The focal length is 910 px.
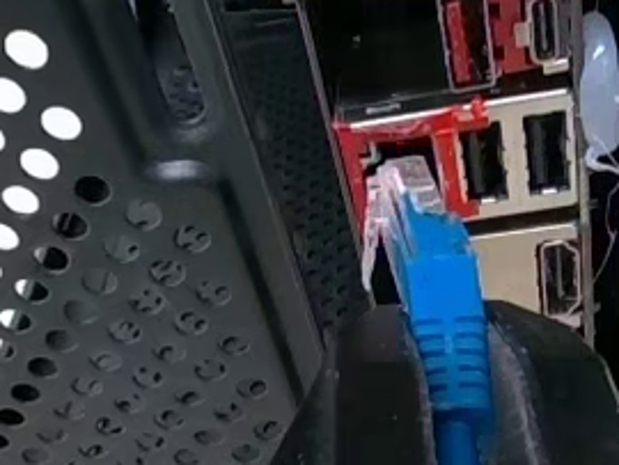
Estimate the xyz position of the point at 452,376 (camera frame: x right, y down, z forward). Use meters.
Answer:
(0.014, 0.014, 0.085)

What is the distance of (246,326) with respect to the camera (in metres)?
0.140

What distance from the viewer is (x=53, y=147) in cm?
12.0

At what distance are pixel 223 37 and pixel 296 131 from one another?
1.8 cm

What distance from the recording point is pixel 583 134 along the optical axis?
0.122 metres

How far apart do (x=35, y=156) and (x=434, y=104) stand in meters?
0.053

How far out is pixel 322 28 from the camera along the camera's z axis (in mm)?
115

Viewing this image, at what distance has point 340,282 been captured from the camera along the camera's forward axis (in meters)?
0.138

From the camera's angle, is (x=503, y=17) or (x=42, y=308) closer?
(x=503, y=17)

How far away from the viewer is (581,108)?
4.69 inches

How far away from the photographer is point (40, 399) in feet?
0.498

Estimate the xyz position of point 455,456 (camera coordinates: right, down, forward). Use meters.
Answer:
(0.014, 0.021, 0.083)

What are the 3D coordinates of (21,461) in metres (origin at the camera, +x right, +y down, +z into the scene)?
(-0.051, 0.041, 0.162)

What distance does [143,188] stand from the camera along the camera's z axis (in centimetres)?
12.4

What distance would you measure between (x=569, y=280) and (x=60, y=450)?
0.092 m

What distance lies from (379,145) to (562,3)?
3.0cm

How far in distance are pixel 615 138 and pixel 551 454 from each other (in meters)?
0.065

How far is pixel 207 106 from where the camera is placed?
11.8 centimetres
